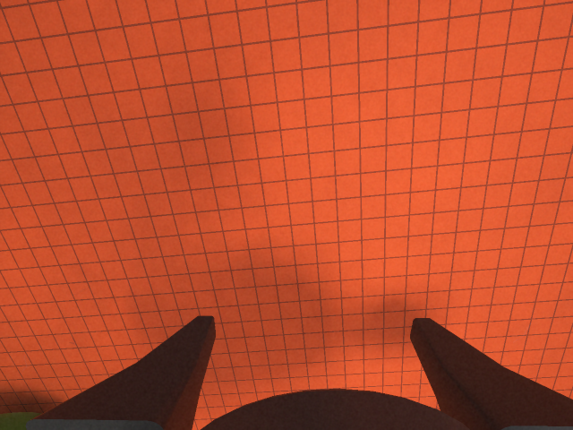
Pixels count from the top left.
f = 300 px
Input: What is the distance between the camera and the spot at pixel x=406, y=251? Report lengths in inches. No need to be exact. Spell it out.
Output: five inches
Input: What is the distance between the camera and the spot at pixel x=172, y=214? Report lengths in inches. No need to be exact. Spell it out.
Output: five inches
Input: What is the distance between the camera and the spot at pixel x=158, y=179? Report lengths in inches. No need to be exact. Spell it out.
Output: four inches
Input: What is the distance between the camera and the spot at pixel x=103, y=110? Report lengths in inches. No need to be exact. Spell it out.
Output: four inches
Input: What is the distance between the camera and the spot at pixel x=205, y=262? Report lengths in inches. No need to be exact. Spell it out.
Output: five inches
